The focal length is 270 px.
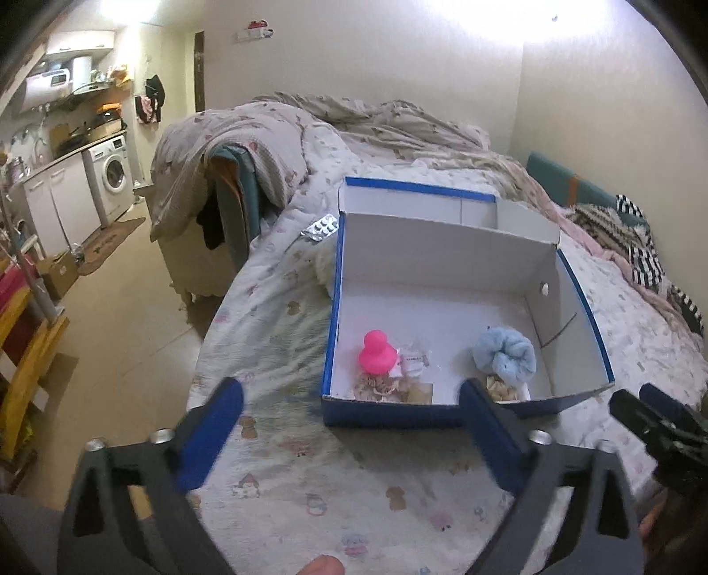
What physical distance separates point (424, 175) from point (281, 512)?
1066 mm

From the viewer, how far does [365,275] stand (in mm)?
406

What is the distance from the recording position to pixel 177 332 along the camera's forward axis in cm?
94.6

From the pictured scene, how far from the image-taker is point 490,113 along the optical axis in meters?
1.334

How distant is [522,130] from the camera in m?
1.317

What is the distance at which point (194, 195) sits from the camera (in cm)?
52.7

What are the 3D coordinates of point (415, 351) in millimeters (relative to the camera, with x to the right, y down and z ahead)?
(82, 64, 336)

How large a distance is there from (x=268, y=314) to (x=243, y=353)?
74 millimetres

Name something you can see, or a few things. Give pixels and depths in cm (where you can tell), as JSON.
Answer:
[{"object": "blue-edged white cardboard box", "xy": [443, 265], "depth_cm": 37.9}, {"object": "pill blister pack", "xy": [320, 227], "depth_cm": 59.9}, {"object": "washing machine", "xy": [109, 177]}, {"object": "light blue fluffy scrunchie", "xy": [508, 356], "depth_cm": 29.0}, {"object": "pink rubber duck", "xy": [375, 352], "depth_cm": 31.0}, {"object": "beige scrunchie", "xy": [375, 387], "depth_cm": 30.2}]

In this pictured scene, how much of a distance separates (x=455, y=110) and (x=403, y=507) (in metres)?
1.926

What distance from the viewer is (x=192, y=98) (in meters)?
2.382

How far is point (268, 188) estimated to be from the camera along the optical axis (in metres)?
0.578

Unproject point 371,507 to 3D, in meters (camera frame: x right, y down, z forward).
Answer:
(0.020, 0.201, 0.211)

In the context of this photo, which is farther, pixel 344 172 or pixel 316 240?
pixel 344 172

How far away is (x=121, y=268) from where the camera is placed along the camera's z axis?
125.0 cm

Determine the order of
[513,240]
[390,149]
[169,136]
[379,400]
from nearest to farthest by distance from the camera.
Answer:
[379,400]
[513,240]
[169,136]
[390,149]

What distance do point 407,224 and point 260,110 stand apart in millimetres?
970

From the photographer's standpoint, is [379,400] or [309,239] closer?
[379,400]
